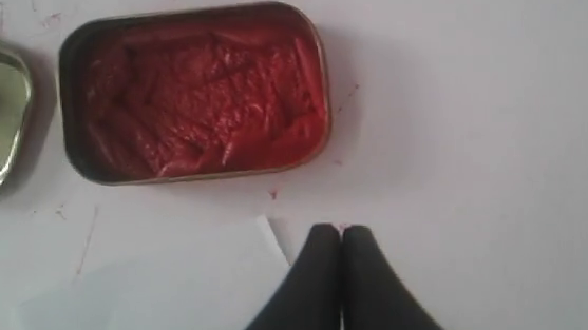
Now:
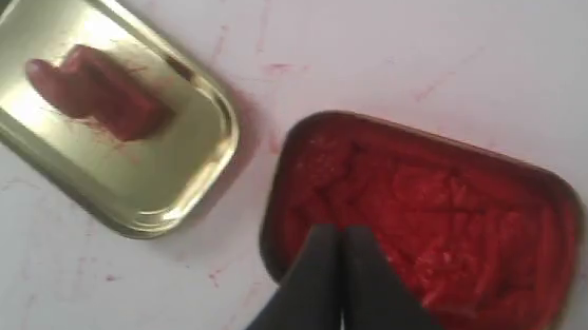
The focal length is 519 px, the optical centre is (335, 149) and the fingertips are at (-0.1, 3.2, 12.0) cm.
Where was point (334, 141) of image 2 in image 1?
[111, 53]
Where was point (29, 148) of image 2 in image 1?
out of view
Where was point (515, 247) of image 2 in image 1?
[285, 81]
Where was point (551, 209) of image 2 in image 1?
[300, 36]
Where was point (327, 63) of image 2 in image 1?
out of view
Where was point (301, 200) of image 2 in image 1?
[102, 114]
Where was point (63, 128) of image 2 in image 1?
out of view
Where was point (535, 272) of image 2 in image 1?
[309, 95]
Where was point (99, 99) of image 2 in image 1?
out of view
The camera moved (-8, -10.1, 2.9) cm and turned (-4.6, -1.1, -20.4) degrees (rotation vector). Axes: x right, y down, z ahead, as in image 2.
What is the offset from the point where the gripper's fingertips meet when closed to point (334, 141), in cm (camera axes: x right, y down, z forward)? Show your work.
Same point in image 1: (111, 53)
Lens distortion: small
Corrected for the turn = (111, 53) rotated by (4.6, 1.1, 20.4) degrees = (173, -61)
Disparity in y = -61 − 141 = -202 px
Pixels from centre = -61 − 149 = -210 px
Depth = (focal length × move down − pixels from centre × move ahead) ÷ disparity = (519 × (-10.1) − (-210) × 2.9) ÷ (-202) = (-5241.9 − (-609)) ÷ (-202) = -4632.9 ÷ (-202) = 22.9 cm
Right of the camera = (x − centre x) × depth ÷ focal length = (334 − 335) × 22.9 ÷ 519 = 0.0 cm
Down from the camera = (y − centre y) × depth ÷ focal length = (141 − 149) × 22.9 ÷ 519 = -0.4 cm
Offset = (right, down, depth) − fingertips = (0.0, -0.4, 22.9) − (-0.1, 3.2, 12.0) = (0.1, -3.6, 10.9) cm
Between the fingers? no
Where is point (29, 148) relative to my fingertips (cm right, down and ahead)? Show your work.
Same point in image 1: out of view, so can't triangulate
Depth by eye ≈ 25.5 cm
Right of the camera = (x − centre x) × depth ÷ focal length = (29 − 335) × 25.5 ÷ 519 = -15.0 cm
Down from the camera = (y − centre y) × depth ÷ focal length = (148 − 149) × 25.5 ÷ 519 = 0.0 cm
Offset = (right, down, depth) − fingertips = (-15.0, 0.0, 25.5) − (-0.1, 3.2, 12.0) = (-14.9, -3.2, 13.5) cm
Between the fingers? no
